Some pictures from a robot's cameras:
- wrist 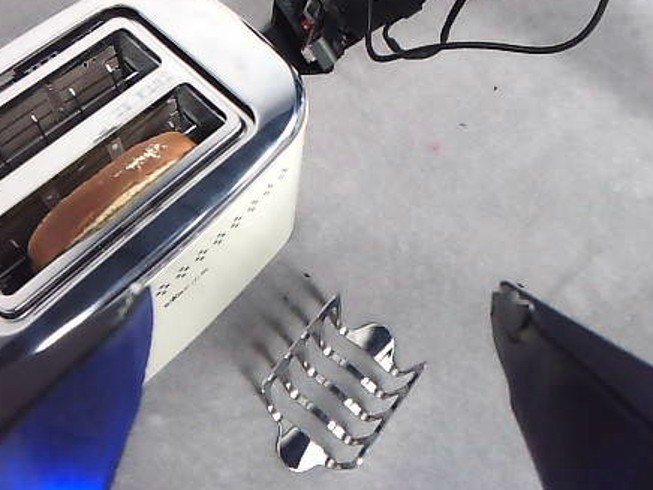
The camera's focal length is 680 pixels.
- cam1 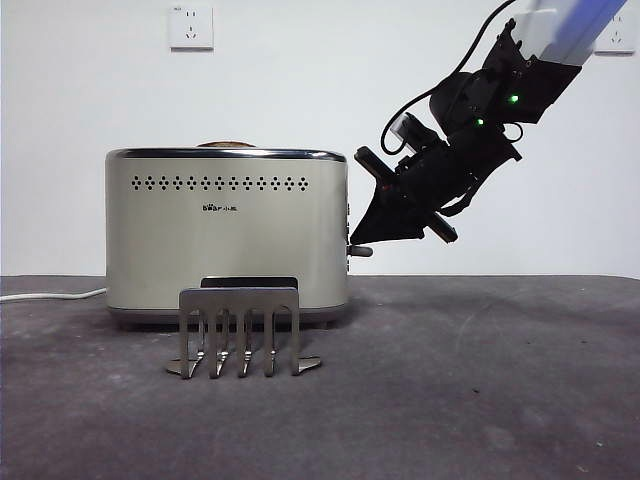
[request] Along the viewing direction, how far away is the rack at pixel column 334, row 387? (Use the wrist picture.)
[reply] Around 48.2 cm.
